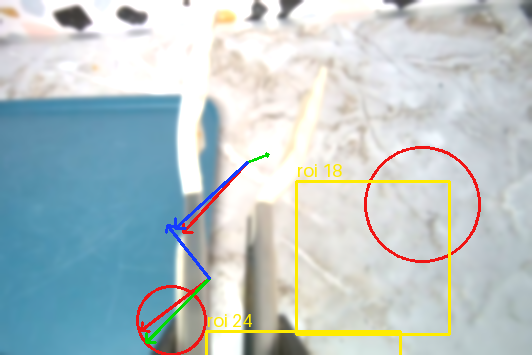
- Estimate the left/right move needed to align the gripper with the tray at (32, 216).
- Just about 8.0 inches left.
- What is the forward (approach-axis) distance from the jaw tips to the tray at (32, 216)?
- Still 6.4 inches.
